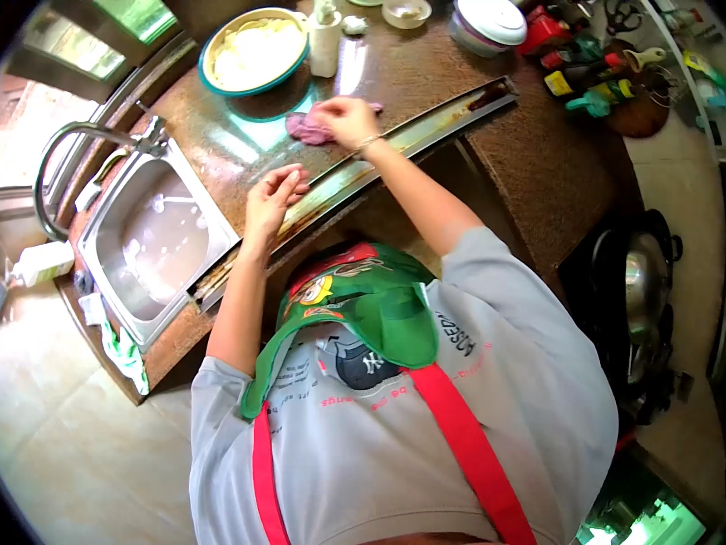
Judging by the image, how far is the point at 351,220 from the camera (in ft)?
3.762

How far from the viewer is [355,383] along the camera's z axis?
0.220 meters

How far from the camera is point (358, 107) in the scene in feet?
1.215

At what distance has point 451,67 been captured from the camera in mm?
492

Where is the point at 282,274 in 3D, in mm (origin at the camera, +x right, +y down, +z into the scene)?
(-299, 8, 999)

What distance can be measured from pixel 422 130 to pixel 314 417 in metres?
0.551

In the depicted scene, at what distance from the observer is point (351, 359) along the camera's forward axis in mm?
261

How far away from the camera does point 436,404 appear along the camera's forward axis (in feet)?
0.563

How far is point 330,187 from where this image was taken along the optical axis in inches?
21.07

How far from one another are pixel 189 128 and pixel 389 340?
59.3cm

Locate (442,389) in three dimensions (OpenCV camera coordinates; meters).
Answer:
(0.056, 0.084, 0.181)

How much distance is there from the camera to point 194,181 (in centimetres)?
49.4

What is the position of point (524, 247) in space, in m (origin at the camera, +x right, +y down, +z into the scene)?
(0.397, -0.063, 0.603)

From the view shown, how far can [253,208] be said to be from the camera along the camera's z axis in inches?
14.00
